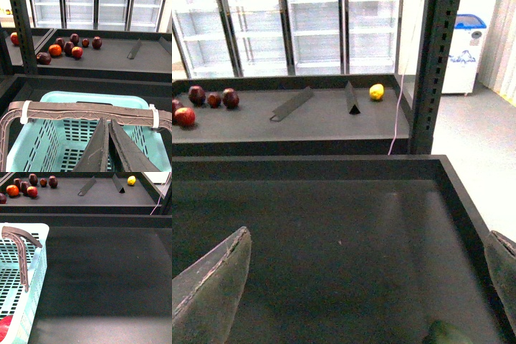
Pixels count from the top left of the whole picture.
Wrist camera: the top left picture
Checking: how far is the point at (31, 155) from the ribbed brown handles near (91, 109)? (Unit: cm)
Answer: Roughly 20.6cm in a straight line.
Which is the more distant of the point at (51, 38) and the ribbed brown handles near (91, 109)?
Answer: The more distant is the point at (51, 38).
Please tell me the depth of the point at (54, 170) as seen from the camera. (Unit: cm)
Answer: It's roughly 48.4cm from the lens.
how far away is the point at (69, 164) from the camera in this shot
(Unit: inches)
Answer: About 19.7in from the camera.
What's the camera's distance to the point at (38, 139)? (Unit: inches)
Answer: I'd say 15.8in.
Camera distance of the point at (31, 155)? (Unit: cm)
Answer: Around 36.7cm.
